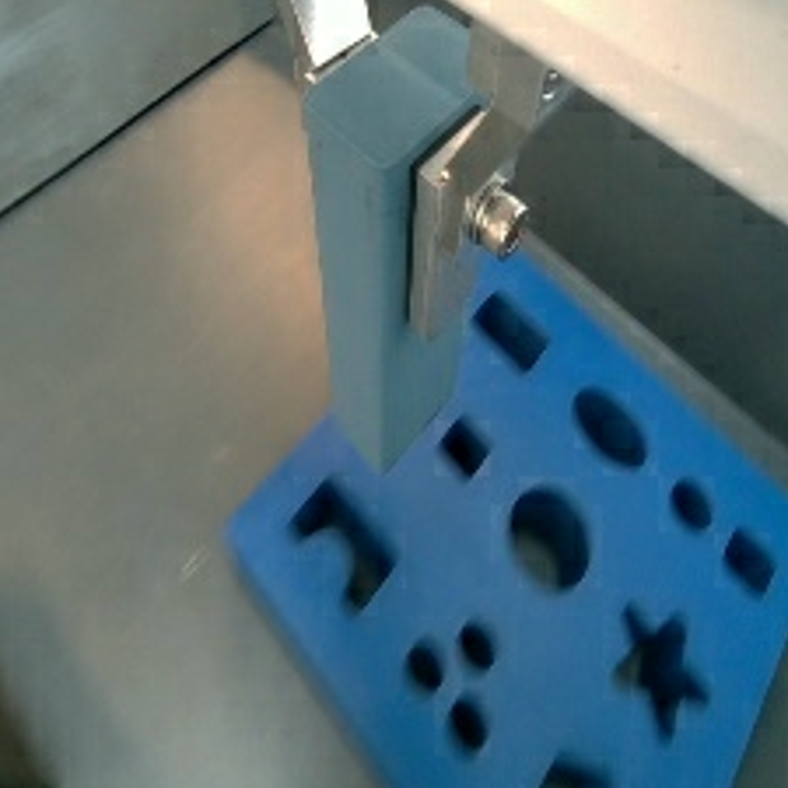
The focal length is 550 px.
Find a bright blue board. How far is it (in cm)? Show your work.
Location: (422, 604)
Edge pixels: (375, 768), (702, 422)
Span in pixels = sqrt((702 - 375)^2 + (768 - 422)^2) = 476 px
Actual span ≈ 23.2 cm
Depth = focal length * actual span / span in pixels = 550 * 23.2 / 476 = 26.8 cm
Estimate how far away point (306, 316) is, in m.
0.397
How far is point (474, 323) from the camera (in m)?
0.351
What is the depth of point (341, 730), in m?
0.289
